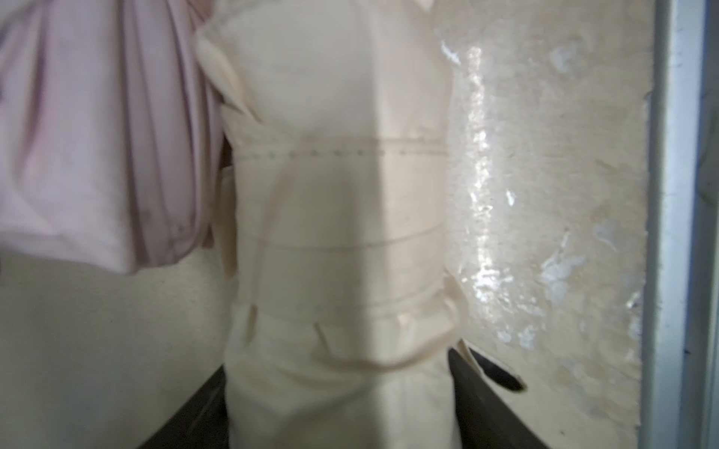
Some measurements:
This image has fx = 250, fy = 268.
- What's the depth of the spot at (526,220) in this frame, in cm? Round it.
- 9 cm
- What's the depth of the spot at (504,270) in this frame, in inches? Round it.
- 4 in
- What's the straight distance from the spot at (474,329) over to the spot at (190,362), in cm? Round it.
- 12 cm
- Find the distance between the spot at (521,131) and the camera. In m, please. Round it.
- 0.09 m
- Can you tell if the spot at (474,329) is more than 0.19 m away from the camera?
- No
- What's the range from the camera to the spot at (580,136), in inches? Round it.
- 3 in
